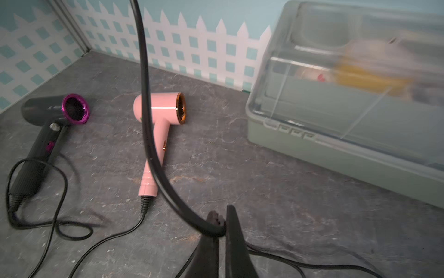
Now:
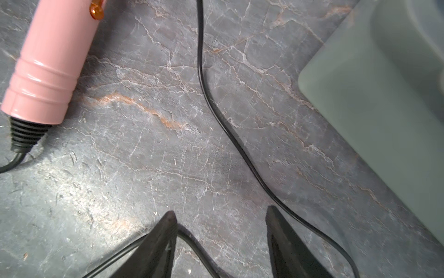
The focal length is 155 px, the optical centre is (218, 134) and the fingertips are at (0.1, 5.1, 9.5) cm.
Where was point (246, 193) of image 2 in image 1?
[248, 197]
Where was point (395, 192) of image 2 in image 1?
[325, 167]
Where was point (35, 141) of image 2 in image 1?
[148, 207]
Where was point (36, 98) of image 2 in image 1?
[149, 185]
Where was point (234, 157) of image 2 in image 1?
[235, 182]
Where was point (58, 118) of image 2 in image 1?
[156, 193]
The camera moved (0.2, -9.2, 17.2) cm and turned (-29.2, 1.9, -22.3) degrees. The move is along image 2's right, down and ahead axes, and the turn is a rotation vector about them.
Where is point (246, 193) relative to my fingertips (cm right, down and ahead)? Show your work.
Same point in image 1: (248, 197)
Lens distortion: small
With the camera's turn undone = (248, 197) rotated by (29.2, -1.9, 22.3) degrees = (231, 122)
Parallax in y = 122 - 193 = -71 px
Pixels from centre = 122 - 134 = -12 px
Depth = (focal length * move down - pixels from centre * move ahead) / parallax = (155 * (-9.2) - (-12) * 17.2) / (-71) = (-1426 - (-206.4)) / (-71) = -1219.6 / (-71) = 17.2 cm
Right of the camera ≈ 3.1 cm
Down from the camera ≈ 6.1 cm
From the fingertips = (right, down, depth) - fingertips = (3.1, 6.1, 17.2) - (0.1, 5.1, 9.5) = (3.0, 1.0, 7.7) cm
Between the fingers? no
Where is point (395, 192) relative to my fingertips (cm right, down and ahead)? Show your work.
Same point in image 1: (325, 167)
Lens distortion: small
With the camera's turn undone = (325, 167) rotated by (29.2, -1.9, 22.3) degrees = (309, 124)
Parallax in x = 309 - 395 = -86 px
Pixels from centre = 309 - 218 = 91 px
Depth = (focal length * move right - pixels from centre * move ahead) / parallax = (155 * 0.2 - 91 * 17.2) / (-86) = (31 - 1565.2) / (-86) = -1534.2 / (-86) = 17.8 cm
Right of the camera ≈ 20.3 cm
Down from the camera ≈ 6.3 cm
From the fingertips = (right, down, depth) - fingertips = (20.3, 6.3, 17.8) - (0.1, 5.1, 9.5) = (20.2, 1.2, 8.3) cm
Between the fingers? no
